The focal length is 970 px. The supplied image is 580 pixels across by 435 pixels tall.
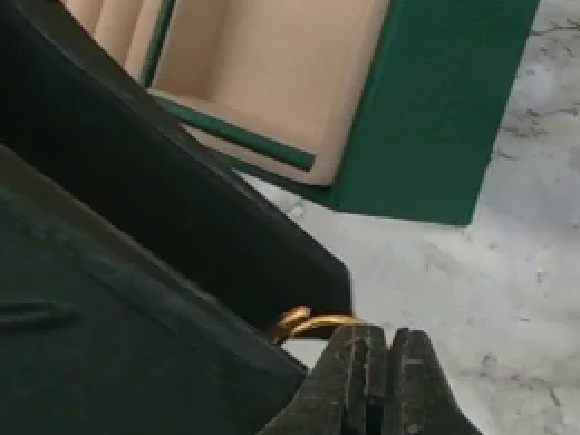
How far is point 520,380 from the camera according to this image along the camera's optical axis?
0.247 meters

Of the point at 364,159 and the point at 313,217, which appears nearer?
the point at 364,159

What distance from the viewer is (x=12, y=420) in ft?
0.451

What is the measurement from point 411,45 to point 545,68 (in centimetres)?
5.0

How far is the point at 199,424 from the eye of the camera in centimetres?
13.5

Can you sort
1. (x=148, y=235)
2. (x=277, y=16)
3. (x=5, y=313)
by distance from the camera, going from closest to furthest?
(x=5, y=313) → (x=148, y=235) → (x=277, y=16)

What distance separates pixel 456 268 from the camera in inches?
10.29

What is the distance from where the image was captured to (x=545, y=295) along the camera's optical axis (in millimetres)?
244

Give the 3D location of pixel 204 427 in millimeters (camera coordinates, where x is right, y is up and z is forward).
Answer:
(-11, -29, 136)

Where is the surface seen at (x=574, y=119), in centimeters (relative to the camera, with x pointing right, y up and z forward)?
(7.3, 2.5, 24.1)

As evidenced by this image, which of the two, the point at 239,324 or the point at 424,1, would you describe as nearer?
the point at 239,324

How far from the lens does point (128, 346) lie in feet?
0.434

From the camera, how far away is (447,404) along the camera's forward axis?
0.348 ft

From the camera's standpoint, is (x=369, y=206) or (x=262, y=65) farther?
(x=262, y=65)

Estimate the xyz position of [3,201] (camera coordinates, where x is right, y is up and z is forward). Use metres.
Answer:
(-0.035, 0.002, 0.126)

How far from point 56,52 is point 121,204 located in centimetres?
2.7

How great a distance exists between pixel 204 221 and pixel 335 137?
2.18 inches

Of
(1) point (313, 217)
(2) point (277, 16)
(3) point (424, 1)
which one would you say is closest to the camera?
(3) point (424, 1)

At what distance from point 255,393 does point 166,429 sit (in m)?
0.014

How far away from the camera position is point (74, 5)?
28.5 centimetres

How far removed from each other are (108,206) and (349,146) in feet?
0.219

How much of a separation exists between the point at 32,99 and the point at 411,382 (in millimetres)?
84

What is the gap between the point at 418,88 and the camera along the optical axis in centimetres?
22.5
